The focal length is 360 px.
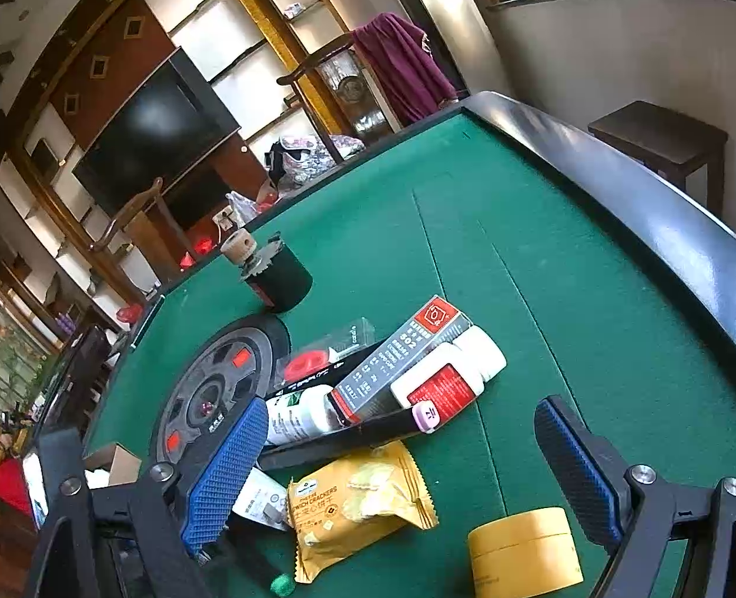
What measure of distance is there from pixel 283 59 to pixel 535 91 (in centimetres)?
138.9

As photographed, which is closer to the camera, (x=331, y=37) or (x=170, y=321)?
(x=170, y=321)

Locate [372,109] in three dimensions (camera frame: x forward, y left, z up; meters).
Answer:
(1.102, -0.004, 0.640)

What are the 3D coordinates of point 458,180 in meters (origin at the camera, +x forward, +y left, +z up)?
(0.367, -0.096, 0.128)

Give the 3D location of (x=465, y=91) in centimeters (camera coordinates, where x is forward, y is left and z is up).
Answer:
(150.9, -45.8, 101.7)

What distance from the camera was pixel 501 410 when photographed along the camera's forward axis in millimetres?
174

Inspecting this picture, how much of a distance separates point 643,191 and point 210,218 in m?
2.541

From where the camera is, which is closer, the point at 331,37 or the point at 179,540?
the point at 179,540

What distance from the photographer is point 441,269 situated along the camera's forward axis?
0.924 feet

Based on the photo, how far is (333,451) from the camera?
0.182 m

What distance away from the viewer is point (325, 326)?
0.314 metres

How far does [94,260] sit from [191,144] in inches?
55.54

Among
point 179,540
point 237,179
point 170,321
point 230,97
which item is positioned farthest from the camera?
point 237,179

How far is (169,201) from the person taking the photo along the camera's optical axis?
220.9 centimetres

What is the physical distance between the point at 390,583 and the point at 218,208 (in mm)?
2510

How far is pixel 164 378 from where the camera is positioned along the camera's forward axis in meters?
0.444

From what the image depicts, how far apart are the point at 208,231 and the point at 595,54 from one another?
2485 mm

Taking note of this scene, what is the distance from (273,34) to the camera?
1602 millimetres

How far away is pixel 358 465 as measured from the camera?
17.2cm

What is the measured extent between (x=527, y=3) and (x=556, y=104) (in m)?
0.498

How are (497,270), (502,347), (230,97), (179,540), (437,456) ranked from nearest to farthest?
(179,540) → (437,456) → (502,347) → (497,270) → (230,97)

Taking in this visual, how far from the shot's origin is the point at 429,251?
30.6cm

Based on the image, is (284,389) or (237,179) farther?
(237,179)
